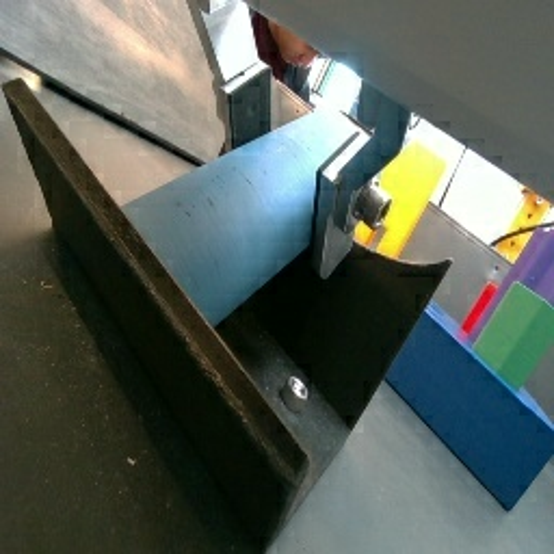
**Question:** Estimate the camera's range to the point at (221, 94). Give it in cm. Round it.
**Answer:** About 13 centimeters from the camera.

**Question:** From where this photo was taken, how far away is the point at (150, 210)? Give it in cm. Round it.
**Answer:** Maybe 10 centimeters.

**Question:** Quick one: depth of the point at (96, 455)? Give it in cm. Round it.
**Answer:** It's about 8 centimeters away.

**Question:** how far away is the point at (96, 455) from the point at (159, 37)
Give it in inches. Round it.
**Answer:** Around 15 inches.

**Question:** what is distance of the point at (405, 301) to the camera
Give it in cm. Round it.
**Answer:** Maybe 14 centimeters.

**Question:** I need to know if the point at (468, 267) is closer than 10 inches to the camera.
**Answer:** no

